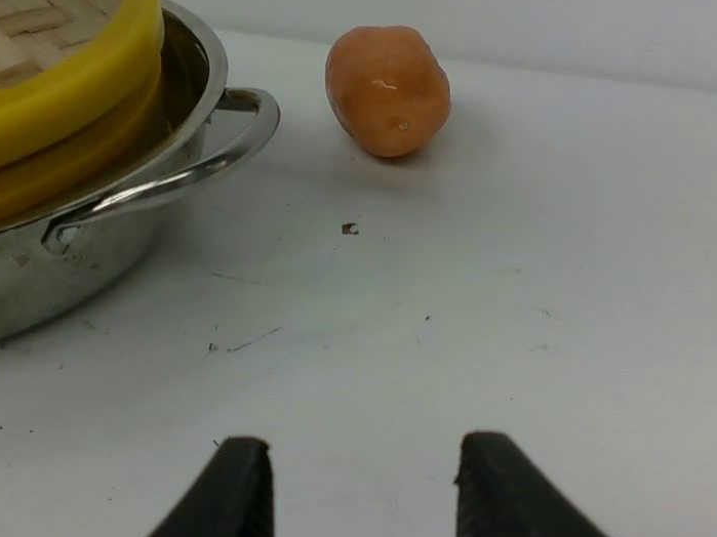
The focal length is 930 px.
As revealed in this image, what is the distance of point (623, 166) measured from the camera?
44.7cm

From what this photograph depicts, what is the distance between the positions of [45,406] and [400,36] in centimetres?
22.2

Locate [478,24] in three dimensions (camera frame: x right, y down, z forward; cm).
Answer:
(6.7, -13.7, 52.3)

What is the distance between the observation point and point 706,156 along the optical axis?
0.457 meters

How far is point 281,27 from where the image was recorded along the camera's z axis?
563 millimetres

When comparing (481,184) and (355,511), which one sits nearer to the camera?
(355,511)

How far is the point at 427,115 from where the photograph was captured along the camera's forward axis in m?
0.418

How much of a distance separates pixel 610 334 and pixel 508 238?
0.221ft

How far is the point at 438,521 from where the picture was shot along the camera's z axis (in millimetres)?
287

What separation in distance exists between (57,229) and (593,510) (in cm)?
19.0

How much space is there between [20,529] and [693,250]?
283 mm

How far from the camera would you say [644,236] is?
15.88 inches

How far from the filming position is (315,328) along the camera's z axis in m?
0.353

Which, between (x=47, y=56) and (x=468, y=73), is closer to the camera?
(x=47, y=56)

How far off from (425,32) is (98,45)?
0.256m

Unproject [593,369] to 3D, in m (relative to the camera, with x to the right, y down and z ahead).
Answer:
(0.084, 0.036, 0.340)

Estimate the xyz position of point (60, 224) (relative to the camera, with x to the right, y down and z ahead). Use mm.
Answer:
(-95, -14, 293)

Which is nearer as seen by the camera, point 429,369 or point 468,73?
point 429,369

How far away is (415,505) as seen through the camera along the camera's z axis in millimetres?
291

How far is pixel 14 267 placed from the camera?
306 millimetres

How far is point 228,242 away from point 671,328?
0.592ft
